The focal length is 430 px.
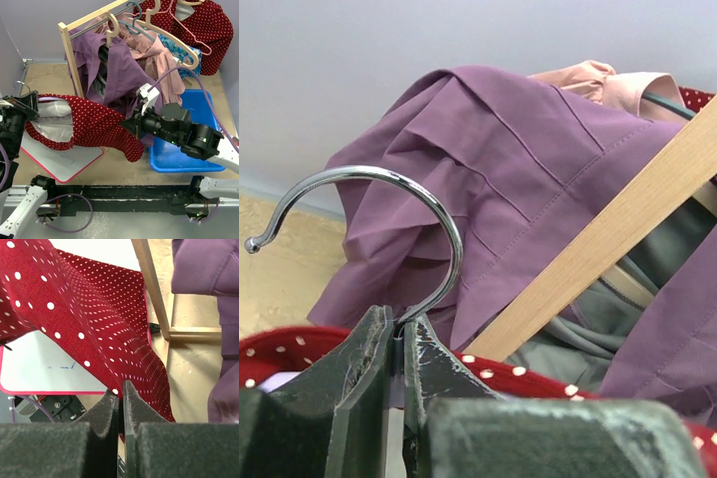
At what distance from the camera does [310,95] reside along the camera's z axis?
0.63 m

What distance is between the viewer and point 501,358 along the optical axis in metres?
0.29

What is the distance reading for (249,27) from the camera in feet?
1.80

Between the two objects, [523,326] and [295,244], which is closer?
[523,326]

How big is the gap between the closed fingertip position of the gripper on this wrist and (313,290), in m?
0.54

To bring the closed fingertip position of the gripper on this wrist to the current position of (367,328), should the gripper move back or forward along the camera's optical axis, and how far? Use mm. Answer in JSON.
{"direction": "back", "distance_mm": 33}

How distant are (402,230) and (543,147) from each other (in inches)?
5.80

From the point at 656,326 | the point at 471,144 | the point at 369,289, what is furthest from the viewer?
the point at 369,289

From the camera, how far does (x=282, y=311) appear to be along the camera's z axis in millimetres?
579

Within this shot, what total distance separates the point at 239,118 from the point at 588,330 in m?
0.60

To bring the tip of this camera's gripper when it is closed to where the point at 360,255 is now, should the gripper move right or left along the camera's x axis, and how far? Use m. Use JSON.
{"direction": "left", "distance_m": 0.089}

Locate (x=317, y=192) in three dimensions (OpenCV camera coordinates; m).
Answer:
(-0.292, -0.084, 0.749)

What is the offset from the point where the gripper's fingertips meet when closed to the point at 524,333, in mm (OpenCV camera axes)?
(55, 33, 125)

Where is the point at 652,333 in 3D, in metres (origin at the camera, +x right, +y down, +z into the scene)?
(0.125, 0.068, 0.327)

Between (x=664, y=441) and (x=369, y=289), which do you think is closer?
(x=664, y=441)

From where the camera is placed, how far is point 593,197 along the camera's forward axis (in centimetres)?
34.2

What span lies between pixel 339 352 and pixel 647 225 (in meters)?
0.17

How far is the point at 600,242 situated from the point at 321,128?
568 mm

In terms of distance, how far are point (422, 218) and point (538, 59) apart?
14.92 inches

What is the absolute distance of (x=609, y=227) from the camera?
8.90 inches

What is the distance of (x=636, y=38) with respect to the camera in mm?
641

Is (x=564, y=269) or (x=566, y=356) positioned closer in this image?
(x=564, y=269)

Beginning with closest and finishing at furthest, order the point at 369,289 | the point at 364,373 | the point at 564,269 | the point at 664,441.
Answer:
the point at 664,441 < the point at 364,373 < the point at 564,269 < the point at 369,289

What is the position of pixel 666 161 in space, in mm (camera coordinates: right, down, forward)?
(84, -35, 205)

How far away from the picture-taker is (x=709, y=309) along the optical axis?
12.74 inches

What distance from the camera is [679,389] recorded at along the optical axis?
1.139 ft

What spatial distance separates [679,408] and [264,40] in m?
0.66
